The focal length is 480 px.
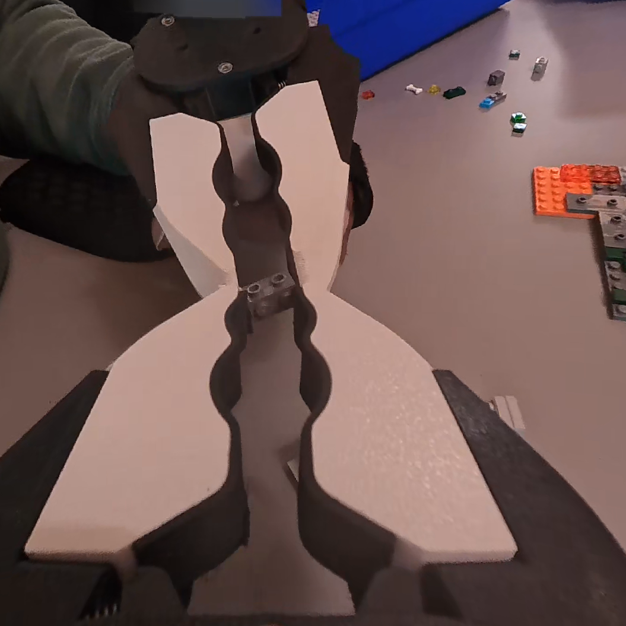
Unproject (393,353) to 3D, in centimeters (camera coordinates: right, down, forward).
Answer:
(1.6, 0.9, 10.1)

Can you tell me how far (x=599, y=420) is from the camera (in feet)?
0.72

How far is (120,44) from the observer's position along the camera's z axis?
0.33 meters

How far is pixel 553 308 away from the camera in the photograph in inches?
10.34

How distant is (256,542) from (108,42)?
13.59 inches

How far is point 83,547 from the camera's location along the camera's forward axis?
0.06 m

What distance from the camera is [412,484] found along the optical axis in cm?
7.3

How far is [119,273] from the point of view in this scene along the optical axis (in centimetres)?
30.0

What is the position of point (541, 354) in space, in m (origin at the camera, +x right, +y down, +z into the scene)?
(0.109, 0.021, 0.244)

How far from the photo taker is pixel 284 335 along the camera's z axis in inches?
10.22

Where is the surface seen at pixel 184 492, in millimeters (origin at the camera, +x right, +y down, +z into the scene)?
(-19, 27, 69)

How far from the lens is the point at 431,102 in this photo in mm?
417

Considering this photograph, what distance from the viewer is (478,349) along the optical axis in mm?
248
